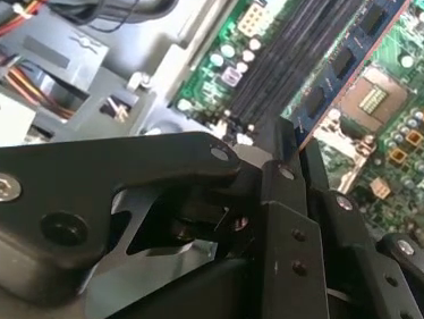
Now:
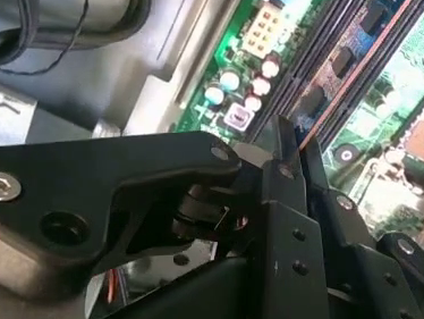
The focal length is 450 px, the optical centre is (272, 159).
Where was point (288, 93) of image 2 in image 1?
[265, 63]
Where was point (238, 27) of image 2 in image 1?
[236, 16]
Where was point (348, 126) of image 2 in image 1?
[303, 90]
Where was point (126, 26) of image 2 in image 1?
[161, 9]
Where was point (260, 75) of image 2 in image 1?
[248, 48]
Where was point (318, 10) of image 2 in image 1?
[287, 10]
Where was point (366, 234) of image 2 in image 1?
on the gripper
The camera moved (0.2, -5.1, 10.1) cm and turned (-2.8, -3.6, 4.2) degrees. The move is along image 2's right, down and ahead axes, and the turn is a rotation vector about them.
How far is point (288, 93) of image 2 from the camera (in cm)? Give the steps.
In image 1: (265, 63)
Lens distortion: small
Without the rotation = (265, 63) rotated by (2.8, 3.6, -4.2) degrees = (285, 39)
Parallax in y = 39 - 93 = -54 px
Pixels from centre = 39 - 159 = -120 px
Depth = (focal length · move down - pixels from centre · move ahead) / parallax = (450 · (-5.1) - (-120) · 10.1) / (-54) = (-2295 - (-1212)) / (-54) = -1083 / (-54) = 20.1 cm
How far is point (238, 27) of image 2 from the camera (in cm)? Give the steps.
In image 1: (236, 16)
Lens distortion: small
Without the rotation = (236, 16) rotated by (2.8, 3.6, -4.2) degrees = (253, -6)
Parallax in y = -6 - 27 = -33 px
Pixels from centre = -6 - 159 = -165 px
Depth = (focal length · move down - pixels from centre · move ahead) / parallax = (450 · (-5.1) - (-165) · 10.1) / (-33) = (-2295 - (-1666.5)) / (-33) = -628.5 / (-33) = 19.0 cm
